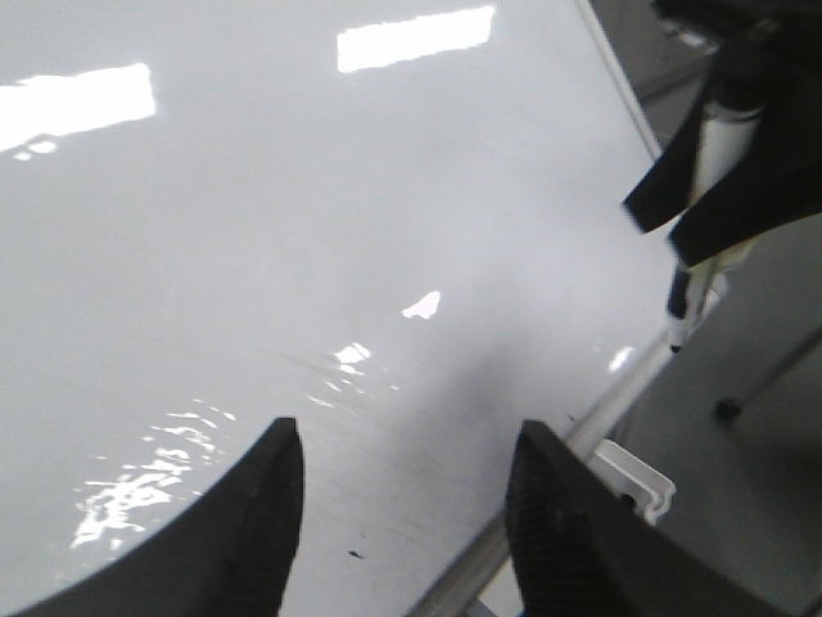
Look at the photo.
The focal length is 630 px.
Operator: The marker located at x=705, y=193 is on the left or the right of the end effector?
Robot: right
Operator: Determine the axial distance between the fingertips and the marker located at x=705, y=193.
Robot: 12.1 centimetres
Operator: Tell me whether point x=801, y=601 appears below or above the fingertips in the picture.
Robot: below
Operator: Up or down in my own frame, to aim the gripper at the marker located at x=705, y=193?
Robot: up
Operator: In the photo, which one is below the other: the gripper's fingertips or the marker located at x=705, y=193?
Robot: the gripper's fingertips
